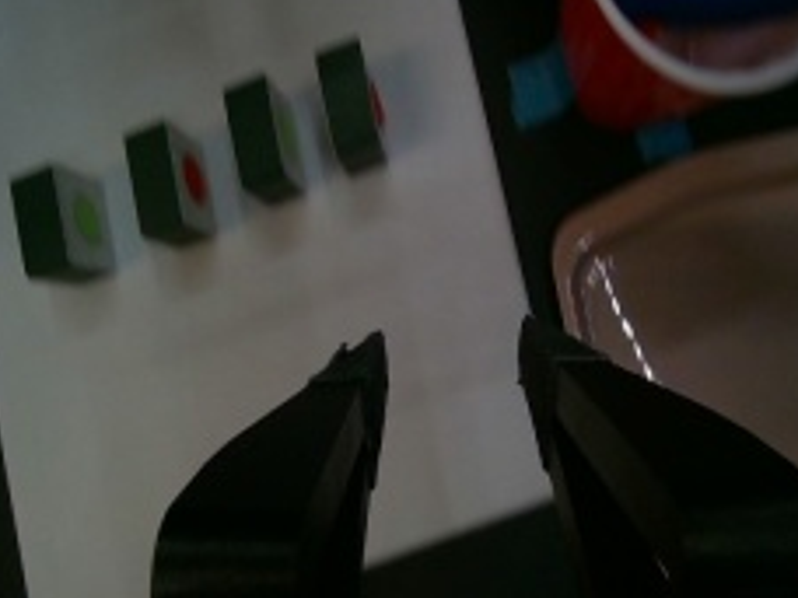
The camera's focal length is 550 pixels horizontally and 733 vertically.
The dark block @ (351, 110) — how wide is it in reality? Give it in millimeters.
22 millimeters or so.
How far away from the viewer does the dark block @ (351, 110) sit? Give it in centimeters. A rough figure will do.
24 centimeters, roughly.
